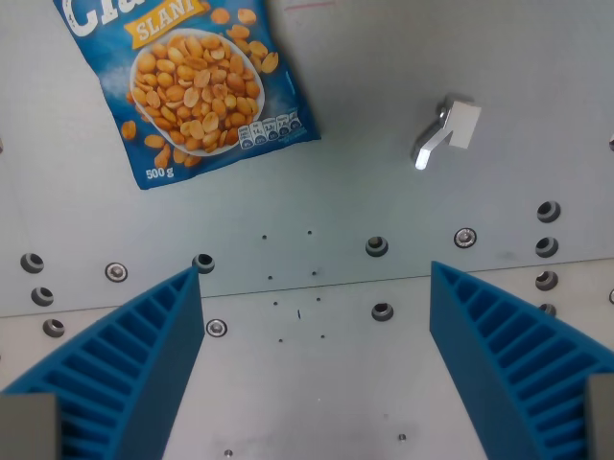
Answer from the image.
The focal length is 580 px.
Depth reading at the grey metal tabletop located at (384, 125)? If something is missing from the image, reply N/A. about 0.336 meters
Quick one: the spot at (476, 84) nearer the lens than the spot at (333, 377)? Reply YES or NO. YES
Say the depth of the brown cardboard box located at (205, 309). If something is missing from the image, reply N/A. N/A
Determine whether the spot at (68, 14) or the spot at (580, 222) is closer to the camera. the spot at (68, 14)
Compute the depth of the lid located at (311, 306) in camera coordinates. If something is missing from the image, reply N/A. N/A
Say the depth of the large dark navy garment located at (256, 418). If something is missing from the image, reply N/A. N/A
